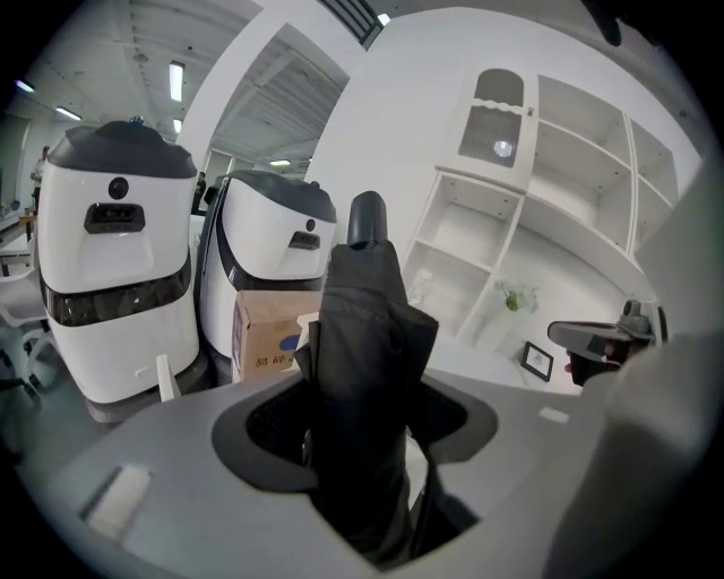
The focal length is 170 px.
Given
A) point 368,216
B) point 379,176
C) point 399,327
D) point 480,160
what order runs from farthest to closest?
point 379,176
point 480,160
point 368,216
point 399,327

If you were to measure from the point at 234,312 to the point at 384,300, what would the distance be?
0.55 metres

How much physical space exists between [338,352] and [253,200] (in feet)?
2.17

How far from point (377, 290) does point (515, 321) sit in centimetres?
59.8

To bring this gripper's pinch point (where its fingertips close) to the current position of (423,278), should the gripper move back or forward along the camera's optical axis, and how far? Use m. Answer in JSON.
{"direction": "forward", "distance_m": 0.449}

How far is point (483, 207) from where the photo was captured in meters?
0.54

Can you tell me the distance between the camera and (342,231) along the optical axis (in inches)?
41.43

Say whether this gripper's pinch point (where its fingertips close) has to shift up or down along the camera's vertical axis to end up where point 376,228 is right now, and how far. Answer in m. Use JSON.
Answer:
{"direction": "up", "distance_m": 0.097}

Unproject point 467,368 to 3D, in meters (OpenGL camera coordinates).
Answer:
(0.292, -0.219, -0.386)

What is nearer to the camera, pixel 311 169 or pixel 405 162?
pixel 405 162

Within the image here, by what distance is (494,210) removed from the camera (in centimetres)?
51.0

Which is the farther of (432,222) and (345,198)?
(345,198)

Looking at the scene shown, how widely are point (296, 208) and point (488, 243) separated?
78.2 centimetres

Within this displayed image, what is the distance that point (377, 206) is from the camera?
13.7 centimetres

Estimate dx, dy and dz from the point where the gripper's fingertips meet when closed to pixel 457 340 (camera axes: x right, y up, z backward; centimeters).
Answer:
(30.5, -12.0, -37.3)

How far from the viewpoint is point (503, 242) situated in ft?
1.31

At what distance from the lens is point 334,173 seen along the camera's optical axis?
1091 millimetres

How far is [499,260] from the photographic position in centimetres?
40.0

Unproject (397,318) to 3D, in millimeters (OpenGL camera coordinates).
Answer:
(19, -16, -82)

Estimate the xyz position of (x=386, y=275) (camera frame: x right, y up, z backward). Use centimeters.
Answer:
(1.7, 0.7, -10.2)

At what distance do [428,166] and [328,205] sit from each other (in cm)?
54.4

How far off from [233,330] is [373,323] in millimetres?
605

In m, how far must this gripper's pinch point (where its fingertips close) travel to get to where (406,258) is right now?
0.49

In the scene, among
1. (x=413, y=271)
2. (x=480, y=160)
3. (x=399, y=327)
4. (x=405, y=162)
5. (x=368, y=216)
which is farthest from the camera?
(x=405, y=162)

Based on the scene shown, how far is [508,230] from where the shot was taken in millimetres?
395

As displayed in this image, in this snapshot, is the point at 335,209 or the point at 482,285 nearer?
the point at 482,285

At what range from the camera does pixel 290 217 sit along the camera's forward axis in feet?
1.94
